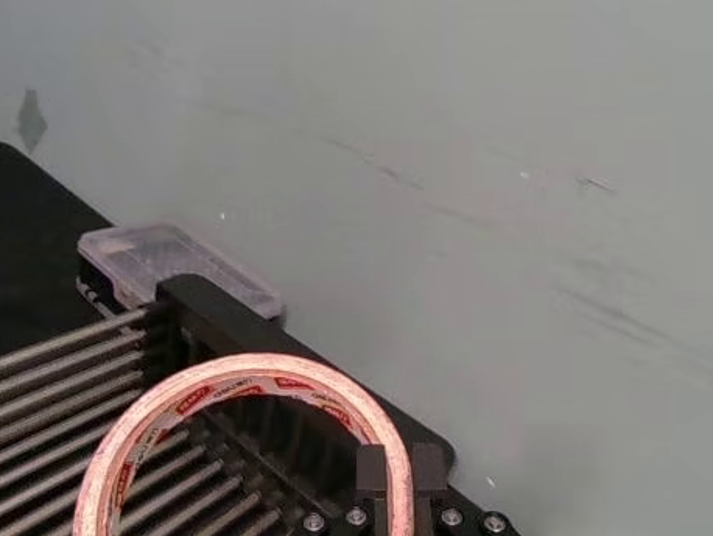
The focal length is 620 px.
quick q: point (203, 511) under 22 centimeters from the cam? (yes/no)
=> No
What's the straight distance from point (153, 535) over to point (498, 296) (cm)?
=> 23.0
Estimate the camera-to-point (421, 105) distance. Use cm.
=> 37.1
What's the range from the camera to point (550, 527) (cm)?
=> 37.4
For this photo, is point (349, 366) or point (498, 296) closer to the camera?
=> point (498, 296)
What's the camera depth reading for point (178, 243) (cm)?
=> 52.6
